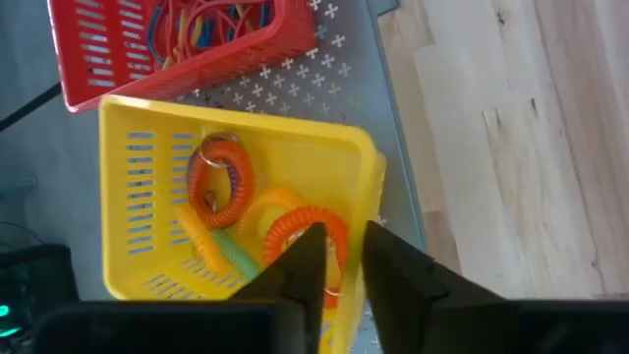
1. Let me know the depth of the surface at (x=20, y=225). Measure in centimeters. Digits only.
243.0
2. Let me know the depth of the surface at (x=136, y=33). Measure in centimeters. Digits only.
21.8
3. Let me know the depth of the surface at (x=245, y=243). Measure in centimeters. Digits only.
18.6
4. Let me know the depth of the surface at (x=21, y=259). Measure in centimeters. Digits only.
202.3
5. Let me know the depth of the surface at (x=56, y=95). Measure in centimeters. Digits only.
208.4
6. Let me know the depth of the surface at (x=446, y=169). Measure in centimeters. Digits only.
28.8
